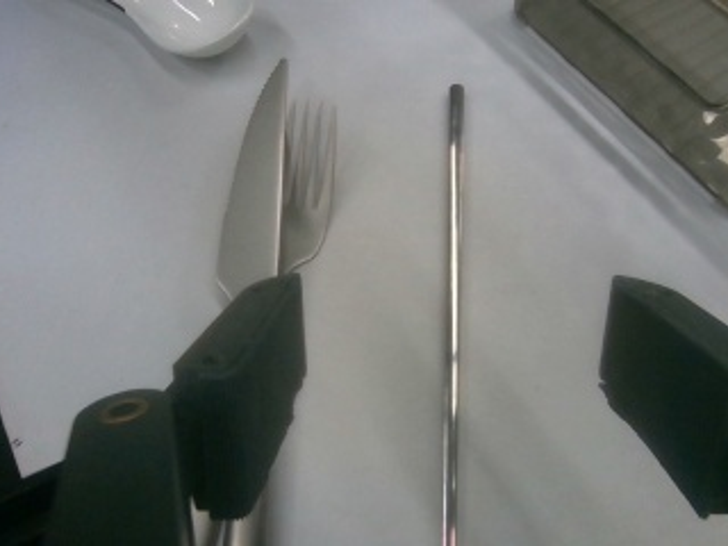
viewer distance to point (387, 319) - 0.18 m
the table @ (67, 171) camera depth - 0.22 m
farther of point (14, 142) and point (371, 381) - point (14, 142)
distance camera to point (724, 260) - 0.18 m
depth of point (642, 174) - 0.20 m
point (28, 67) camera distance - 0.24 m
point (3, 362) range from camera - 0.18 m
